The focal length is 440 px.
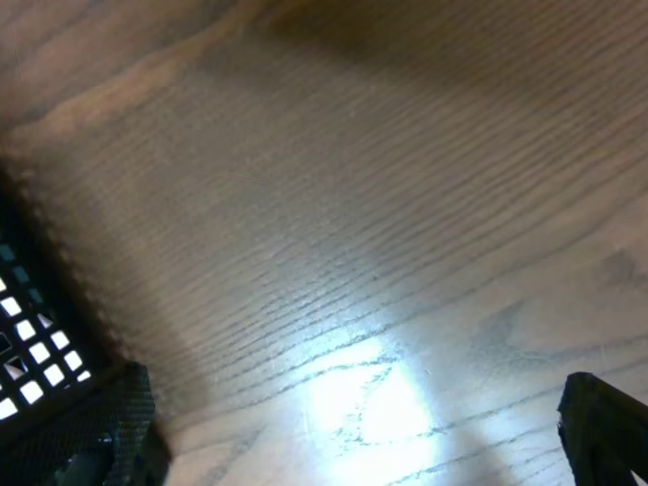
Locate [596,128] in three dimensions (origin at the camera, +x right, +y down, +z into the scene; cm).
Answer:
(13.0, -5.5, 20.0)

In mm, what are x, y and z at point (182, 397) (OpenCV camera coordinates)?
(-79, 87, 251)

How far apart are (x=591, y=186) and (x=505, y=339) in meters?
0.089

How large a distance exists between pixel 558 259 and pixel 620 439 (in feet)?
0.524

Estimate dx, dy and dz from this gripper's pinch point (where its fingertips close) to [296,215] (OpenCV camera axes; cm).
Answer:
(-2.0, -4.8, 12.8)

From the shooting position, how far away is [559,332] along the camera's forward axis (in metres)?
0.222

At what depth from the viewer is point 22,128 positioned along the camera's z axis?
22.7 cm

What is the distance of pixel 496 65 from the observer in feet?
0.651

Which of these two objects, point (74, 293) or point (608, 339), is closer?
point (608, 339)

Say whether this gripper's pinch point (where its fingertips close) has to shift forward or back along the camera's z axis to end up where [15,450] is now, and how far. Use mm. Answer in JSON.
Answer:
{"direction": "back", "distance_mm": 29}

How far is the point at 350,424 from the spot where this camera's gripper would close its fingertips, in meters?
0.165

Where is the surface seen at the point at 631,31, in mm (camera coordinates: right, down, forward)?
(141, -97, 189)

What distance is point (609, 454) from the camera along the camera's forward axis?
7.7cm

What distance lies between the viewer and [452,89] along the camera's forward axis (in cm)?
20.3

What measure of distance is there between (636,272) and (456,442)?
13.2 cm

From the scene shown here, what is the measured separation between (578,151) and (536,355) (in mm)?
107

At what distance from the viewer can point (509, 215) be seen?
8.36 inches

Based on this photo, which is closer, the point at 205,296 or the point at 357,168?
the point at 357,168

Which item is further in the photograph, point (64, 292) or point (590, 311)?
point (64, 292)

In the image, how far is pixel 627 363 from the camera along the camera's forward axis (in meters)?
0.223

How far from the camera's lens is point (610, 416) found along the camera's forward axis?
75mm

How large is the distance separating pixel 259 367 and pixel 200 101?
141mm

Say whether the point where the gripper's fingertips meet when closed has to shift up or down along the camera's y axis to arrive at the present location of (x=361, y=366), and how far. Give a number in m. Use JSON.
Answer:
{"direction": "down", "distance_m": 0.032}

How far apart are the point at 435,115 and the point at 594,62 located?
7.7 centimetres

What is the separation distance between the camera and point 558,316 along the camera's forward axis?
0.724 ft
